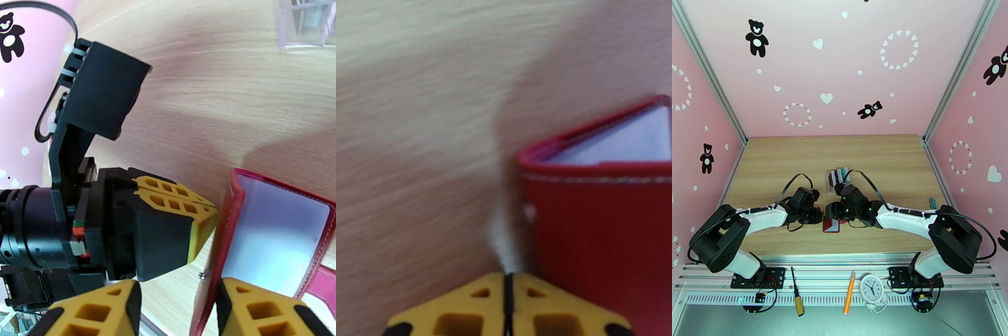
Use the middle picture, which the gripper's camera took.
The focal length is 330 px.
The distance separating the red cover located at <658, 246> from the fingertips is 0.046 metres.
